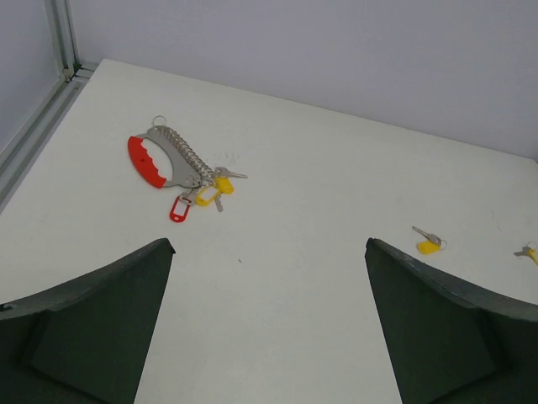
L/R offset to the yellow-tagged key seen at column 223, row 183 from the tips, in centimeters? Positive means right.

-7.3

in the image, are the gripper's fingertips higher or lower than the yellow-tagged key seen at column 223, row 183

lower

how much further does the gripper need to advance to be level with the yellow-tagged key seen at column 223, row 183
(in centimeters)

27.4

